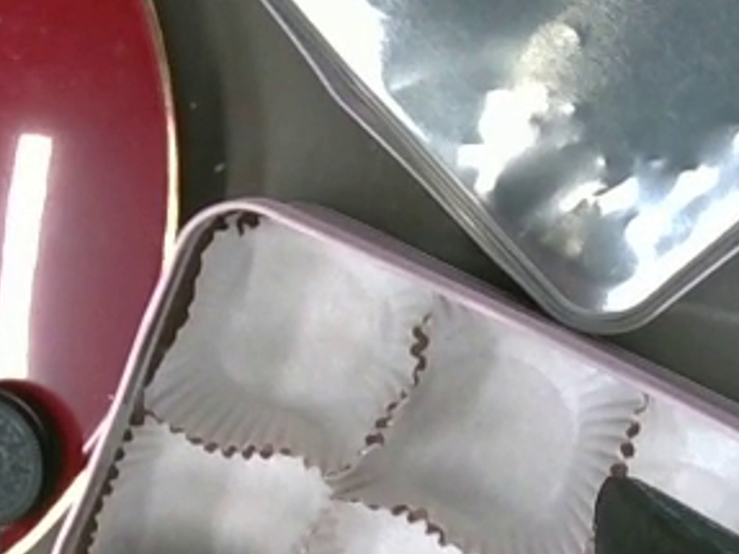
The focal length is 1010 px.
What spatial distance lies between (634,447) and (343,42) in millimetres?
140

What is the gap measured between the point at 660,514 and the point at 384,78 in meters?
0.19

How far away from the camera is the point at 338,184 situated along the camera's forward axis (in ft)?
0.99

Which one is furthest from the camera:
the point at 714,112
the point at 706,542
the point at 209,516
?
the point at 209,516

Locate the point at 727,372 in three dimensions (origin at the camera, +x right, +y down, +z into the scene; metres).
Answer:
(0.099, 0.027, 0.283)

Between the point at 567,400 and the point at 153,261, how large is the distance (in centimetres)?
13.2

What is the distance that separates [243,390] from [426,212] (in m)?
0.07

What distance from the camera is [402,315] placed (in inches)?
11.03

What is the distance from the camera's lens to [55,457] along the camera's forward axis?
31.7 cm

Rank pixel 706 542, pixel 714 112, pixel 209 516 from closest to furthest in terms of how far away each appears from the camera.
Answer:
1. pixel 706 542
2. pixel 714 112
3. pixel 209 516

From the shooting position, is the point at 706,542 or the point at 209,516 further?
the point at 209,516

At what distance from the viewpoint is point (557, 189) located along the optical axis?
0.29 meters

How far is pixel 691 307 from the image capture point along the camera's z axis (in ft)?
0.93

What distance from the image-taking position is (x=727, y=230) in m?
0.28

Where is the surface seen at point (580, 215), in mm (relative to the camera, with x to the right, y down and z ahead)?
(58, -17, 287)

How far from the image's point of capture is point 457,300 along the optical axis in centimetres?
24.6

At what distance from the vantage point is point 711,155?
28.0cm

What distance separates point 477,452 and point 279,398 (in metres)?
0.06

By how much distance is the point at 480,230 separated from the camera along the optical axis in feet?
0.96

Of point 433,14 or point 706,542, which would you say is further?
point 433,14

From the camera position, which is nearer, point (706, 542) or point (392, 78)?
point (706, 542)

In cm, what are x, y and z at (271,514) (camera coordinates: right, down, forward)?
(-2.9, 7.1, 29.7)

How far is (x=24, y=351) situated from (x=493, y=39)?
0.17 meters
